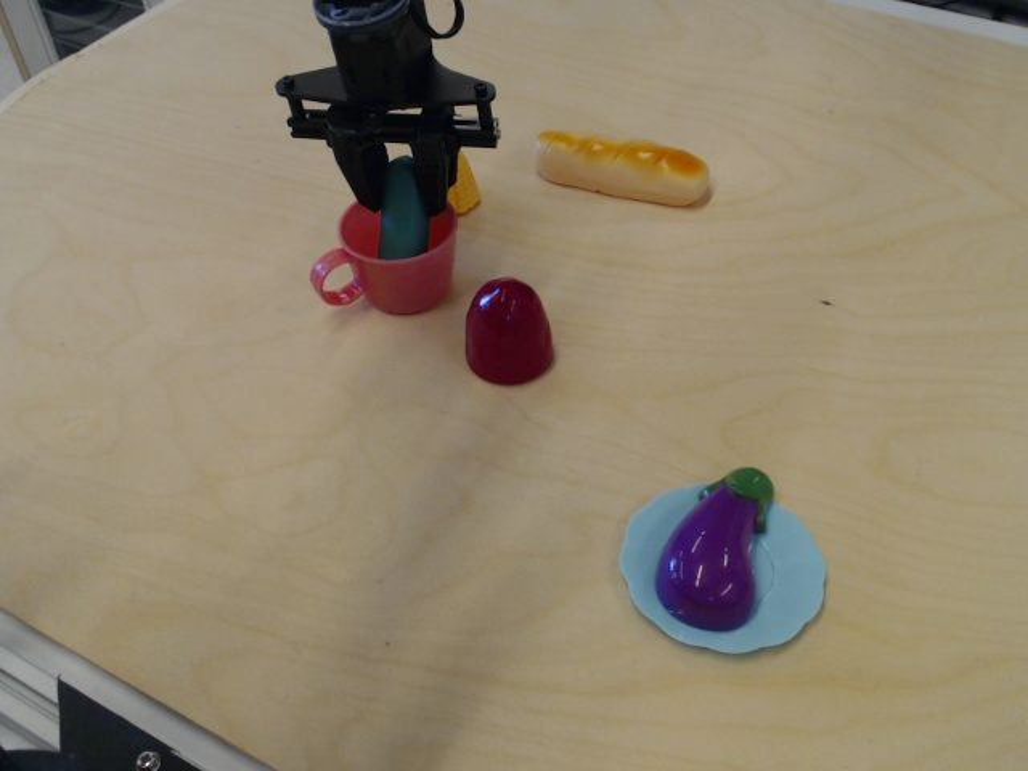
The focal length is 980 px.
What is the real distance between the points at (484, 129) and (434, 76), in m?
0.03
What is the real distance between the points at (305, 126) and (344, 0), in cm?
8.2
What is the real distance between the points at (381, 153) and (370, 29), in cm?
9.9
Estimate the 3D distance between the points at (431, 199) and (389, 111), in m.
0.05
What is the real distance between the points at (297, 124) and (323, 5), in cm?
7.7
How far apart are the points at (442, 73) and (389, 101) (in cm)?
3.0
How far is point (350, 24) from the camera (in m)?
0.40
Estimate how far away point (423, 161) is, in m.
0.45
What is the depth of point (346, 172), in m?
0.47
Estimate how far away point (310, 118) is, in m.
0.46
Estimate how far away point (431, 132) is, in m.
0.44
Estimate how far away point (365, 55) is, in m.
0.41
